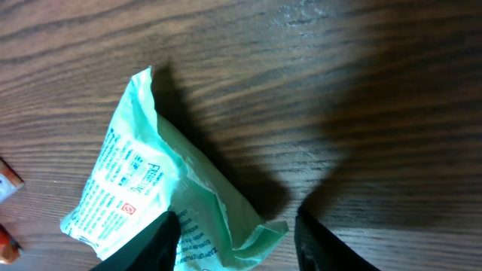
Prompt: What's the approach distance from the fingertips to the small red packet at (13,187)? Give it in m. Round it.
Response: 0.07 metres or so.

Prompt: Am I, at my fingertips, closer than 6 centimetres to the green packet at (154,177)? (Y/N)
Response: Y

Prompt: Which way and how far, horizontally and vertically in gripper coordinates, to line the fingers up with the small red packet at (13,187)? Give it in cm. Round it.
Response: Move 16 centimetres to the left and 4 centimetres down.

